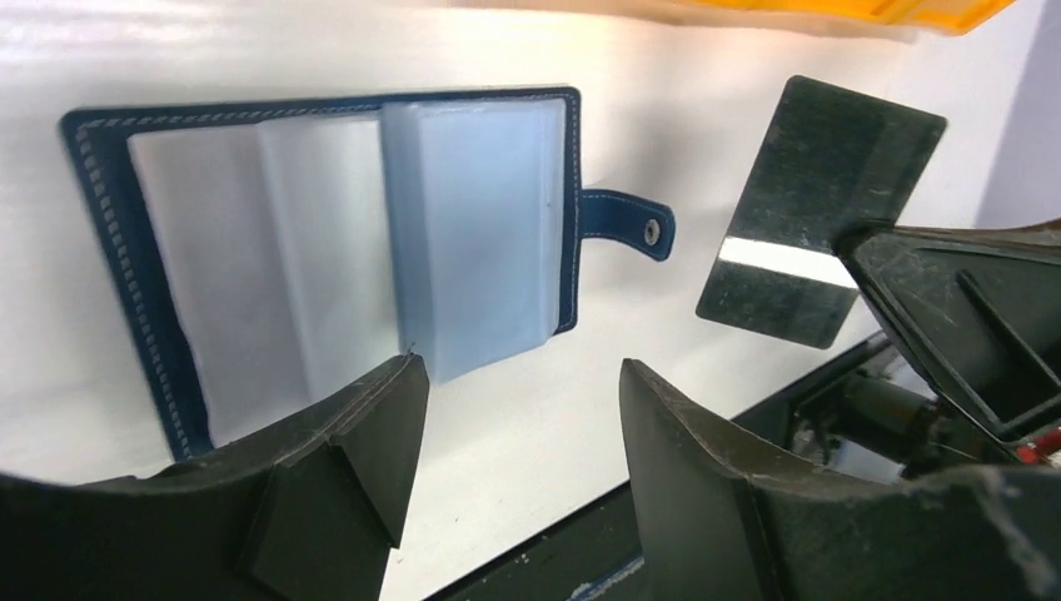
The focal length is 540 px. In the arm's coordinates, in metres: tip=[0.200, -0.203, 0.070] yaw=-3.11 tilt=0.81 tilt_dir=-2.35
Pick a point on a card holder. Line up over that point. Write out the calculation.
Card holder: at (333, 232)
Spot straight below the gripper: (429, 308)
Error right in the image ≈ -0.027 m
Error up in the image ≈ 0.030 m
Image right, in the arm's axes = (cos(yaw), sin(yaw)) = (cos(-3.11), sin(-3.11)) = (-1.000, -0.032)
Image up, in the arm's axes = (-sin(yaw), cos(yaw)) = (0.032, -1.000)
Move = error right · image right + error up · image up = -0.027 · (-1.000, -0.032) + 0.030 · (0.032, -1.000) = (0.028, -0.029) m
Target = tip + move = (0.200, -0.203) + (0.028, -0.029) = (0.228, -0.232) m
Distance to move = √(0.028² + (-0.029)²) = 0.040 m
Already lined up (within 0.02 m)? 0.040 ≥ 0.02, so no
